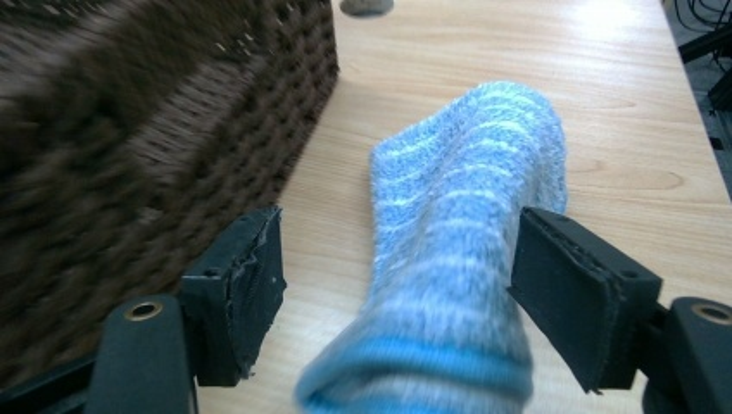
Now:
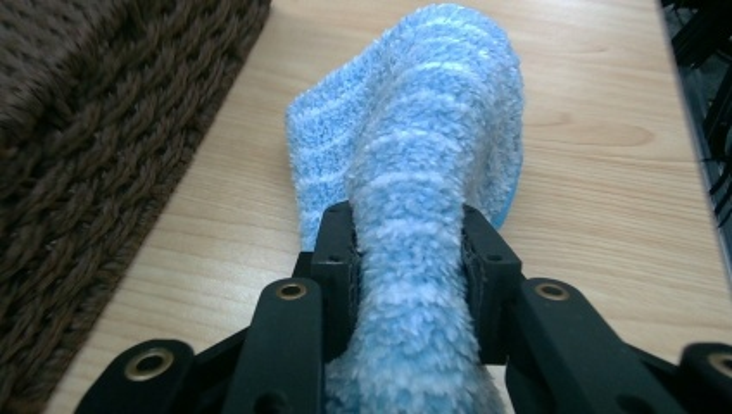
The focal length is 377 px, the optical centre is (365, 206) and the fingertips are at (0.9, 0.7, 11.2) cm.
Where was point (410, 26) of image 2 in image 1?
[474, 97]
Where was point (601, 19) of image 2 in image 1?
[629, 78]
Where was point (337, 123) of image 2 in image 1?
[411, 163]
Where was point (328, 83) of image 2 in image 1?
[408, 133]
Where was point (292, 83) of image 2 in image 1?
[357, 138]
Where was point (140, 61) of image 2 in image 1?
[252, 126]
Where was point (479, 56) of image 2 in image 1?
[526, 117]
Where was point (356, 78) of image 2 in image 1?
[430, 132]
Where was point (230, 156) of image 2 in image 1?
[308, 199]
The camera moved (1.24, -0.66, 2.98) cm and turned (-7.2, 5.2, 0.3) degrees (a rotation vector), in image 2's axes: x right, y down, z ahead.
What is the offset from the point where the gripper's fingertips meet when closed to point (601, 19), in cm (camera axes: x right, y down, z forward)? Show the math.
Match in image 1: (629, 78)
Lens distortion: small
Corrected for the turn = (629, 78) rotated by (7.2, -5.2, -0.3) degrees = (592, 31)
Parallax in y = 31 − 19 = 12 px
Pixels from centre = 31 − 206 = -175 px
Depth = (focal length × move down − pixels from centre × move ahead) / parallax = (377 × (-0.66) − (-175) × 2.98) / 12 = (-248.82 − (-521.5)) / 12 = 272.68 / 12 = 22.7 cm
Right of the camera ≈ 14.4 cm
Down from the camera ≈ -11.4 cm
From the fingertips = (right, down, depth) − fingertips = (14.4, -11.4, 22.7) − (0.9, 0.7, 11.2) = (13.5, -12.1, 11.5) cm
Is that point where the fingertips would close? no
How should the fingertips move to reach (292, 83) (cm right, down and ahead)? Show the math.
Match in image 1: (357, 138)
Lens distortion: small
Corrected for the turn = (357, 138) rotated by (7.2, -5.2, -0.3) degrees = (321, 87)
Parallax in x = 321 − 292 = 29 px
Pixels from centre = 321 − 365 = -44 px
Depth = (focal length × move right − pixels from centre × move ahead) / parallax = (377 × 1.24 − (-44) × 2.98) / 29 = (467.48 − (-131.12)) / 29 = 598.6 / 29 = 20.6 cm
Right of the camera = (x − centre x) × depth / focal length = (292 − 365) × 20.6 / 377 = -4.0 cm
Down from the camera = (y − centre y) × depth / focal length = (83 − 206) × 20.6 / 377 = -6.7 cm
From the fingertips = (right, down, depth) − fingertips = (-4.0, -6.7, 20.6) − (0.9, 0.7, 11.2) = (-4.9, -7.4, 9.4) cm
Is that point where the fingertips would close? no
